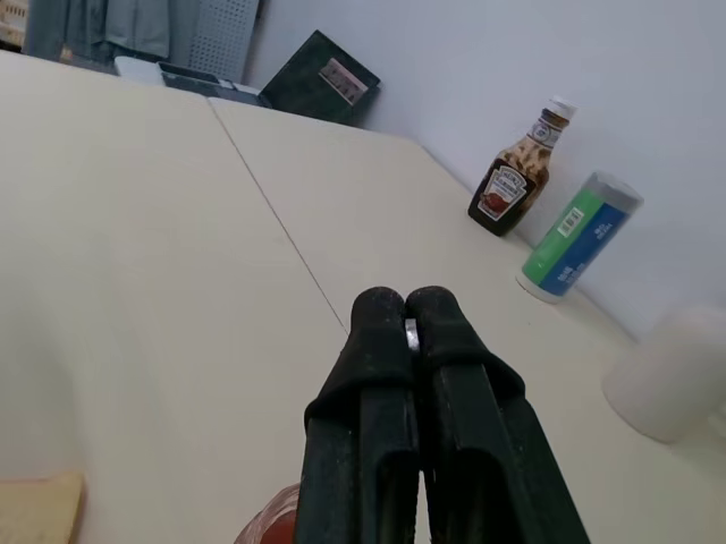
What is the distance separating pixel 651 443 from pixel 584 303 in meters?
0.224

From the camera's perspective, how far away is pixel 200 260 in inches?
13.71

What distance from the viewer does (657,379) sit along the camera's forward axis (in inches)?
15.66

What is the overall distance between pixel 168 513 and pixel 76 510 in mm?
38

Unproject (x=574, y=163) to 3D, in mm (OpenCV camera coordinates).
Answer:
(308, -153, 628)

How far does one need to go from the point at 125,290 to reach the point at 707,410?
489mm

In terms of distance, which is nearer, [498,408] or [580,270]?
[498,408]

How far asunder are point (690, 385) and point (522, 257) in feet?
0.917

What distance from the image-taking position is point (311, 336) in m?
0.332

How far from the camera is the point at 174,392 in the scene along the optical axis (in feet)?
0.835

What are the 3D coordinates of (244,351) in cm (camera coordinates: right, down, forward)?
(-7.5, 5.3, 29.6)

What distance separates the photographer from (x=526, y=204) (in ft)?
2.043

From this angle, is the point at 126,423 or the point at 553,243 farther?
the point at 553,243

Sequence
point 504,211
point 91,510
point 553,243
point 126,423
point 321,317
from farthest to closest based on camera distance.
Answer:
point 504,211 > point 553,243 > point 321,317 > point 126,423 > point 91,510

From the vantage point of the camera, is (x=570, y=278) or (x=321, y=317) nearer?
(x=321, y=317)

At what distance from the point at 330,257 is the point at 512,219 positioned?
0.325m

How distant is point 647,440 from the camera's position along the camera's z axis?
1.344ft

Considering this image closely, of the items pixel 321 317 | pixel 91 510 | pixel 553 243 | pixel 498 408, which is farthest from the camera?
pixel 553 243

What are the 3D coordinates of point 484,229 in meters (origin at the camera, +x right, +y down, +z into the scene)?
(0.188, -0.062, 0.655)

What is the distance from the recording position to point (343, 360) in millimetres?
74

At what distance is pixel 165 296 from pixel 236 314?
1.96 inches

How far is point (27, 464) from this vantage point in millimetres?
198

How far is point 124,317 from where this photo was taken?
280mm
